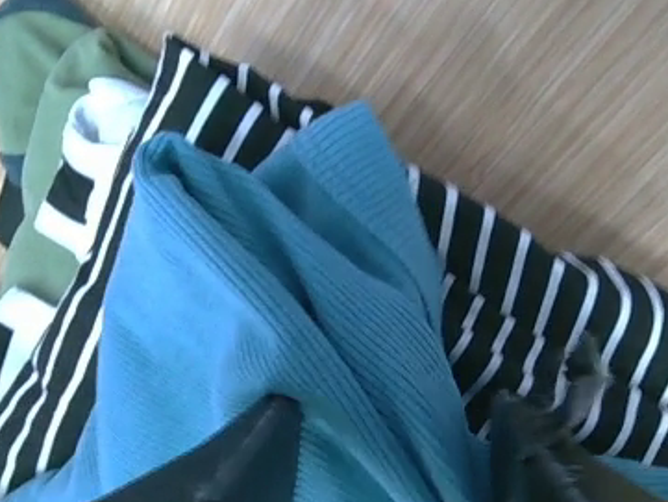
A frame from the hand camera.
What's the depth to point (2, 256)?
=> Close to 13.3 inches.
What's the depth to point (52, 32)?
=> Close to 10.5 inches.
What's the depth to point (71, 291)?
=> Close to 8.3 inches.
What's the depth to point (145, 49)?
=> Close to 10.7 inches.
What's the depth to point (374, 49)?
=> Close to 9.4 inches.
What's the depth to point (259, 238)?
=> Close to 5.8 inches.
